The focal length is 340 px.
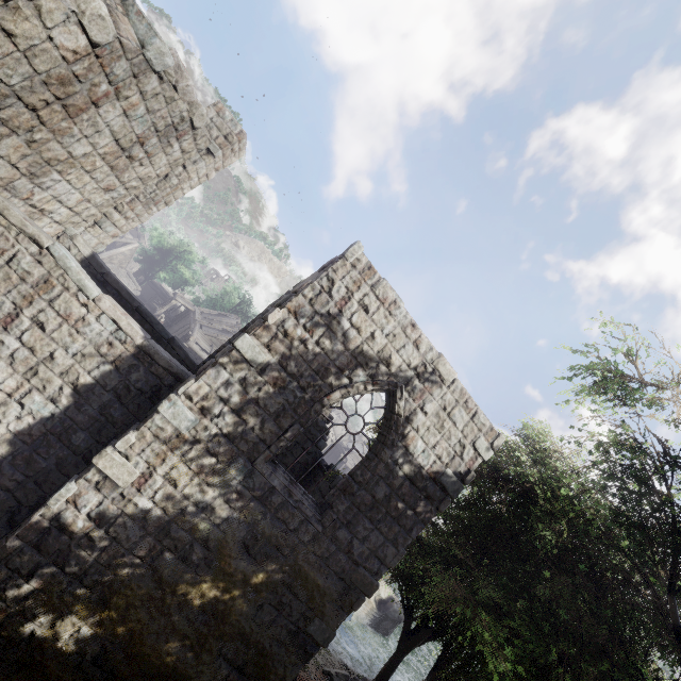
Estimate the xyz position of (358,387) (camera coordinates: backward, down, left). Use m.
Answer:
(-7.26, 1.01, -0.37)

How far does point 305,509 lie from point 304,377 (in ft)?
8.90

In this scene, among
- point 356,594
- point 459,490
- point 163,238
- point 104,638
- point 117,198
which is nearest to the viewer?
point 104,638

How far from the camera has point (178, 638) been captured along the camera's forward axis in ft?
20.7

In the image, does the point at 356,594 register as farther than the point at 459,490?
No

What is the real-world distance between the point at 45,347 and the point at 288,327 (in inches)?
187

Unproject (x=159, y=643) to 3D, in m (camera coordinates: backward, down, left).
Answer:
(-6.22, 5.53, 3.32)

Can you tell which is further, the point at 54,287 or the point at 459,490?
the point at 459,490

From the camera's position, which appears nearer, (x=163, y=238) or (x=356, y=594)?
(x=356, y=594)

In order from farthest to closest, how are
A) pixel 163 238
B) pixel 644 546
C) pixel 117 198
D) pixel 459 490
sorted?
pixel 163 238, pixel 117 198, pixel 459 490, pixel 644 546

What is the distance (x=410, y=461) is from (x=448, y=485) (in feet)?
3.91

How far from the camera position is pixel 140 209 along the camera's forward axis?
1052 centimetres

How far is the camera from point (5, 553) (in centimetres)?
550

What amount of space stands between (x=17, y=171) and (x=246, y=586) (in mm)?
9350

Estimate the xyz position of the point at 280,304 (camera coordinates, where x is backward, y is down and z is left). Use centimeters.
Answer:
(-708, -74, 125)

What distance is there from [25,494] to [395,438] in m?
7.43

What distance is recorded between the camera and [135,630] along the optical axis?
240 inches

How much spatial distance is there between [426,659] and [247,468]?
40133mm

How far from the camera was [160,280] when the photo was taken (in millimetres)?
48500

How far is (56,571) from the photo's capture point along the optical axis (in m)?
5.72

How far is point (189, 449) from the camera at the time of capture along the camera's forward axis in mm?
6301

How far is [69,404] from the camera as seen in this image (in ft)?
22.3

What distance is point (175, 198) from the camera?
37.5 feet
